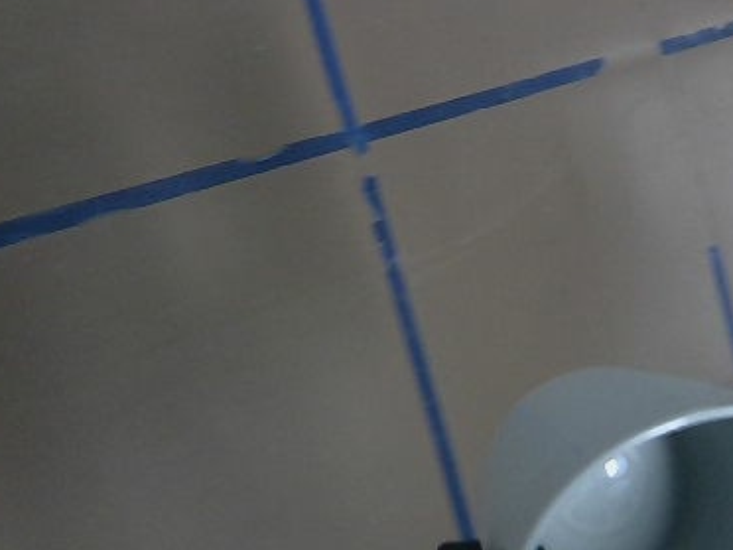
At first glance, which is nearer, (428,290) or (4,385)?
(4,385)

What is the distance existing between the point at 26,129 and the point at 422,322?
0.216 m

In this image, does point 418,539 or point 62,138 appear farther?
point 418,539

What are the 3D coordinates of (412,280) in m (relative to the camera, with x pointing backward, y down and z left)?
(-0.488, 0.003, -0.025)

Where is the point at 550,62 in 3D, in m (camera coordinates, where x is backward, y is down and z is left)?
(-0.540, -0.127, -0.110)

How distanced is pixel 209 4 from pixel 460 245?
0.590ft

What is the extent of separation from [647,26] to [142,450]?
0.404m

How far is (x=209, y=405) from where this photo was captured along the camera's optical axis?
433 mm

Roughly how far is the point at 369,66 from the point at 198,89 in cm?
9.3

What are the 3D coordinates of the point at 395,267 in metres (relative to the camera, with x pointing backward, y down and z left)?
(-0.485, -0.004, -0.015)

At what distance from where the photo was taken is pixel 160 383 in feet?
1.381

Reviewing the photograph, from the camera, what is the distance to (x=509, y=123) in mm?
524

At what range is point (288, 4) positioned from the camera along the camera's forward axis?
1.529ft

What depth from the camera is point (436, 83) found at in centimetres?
50.0

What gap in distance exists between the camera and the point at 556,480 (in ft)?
0.464

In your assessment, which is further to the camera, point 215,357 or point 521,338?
point 521,338

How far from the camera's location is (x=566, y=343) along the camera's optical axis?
0.536 meters

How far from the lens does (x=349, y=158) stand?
47.6 cm

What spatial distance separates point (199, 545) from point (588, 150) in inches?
12.50

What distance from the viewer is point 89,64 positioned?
41.3 cm

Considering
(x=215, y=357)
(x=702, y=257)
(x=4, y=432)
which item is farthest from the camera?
(x=702, y=257)

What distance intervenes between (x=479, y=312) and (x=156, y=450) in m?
0.190

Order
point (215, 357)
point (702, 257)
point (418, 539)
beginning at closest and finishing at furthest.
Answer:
point (215, 357), point (418, 539), point (702, 257)
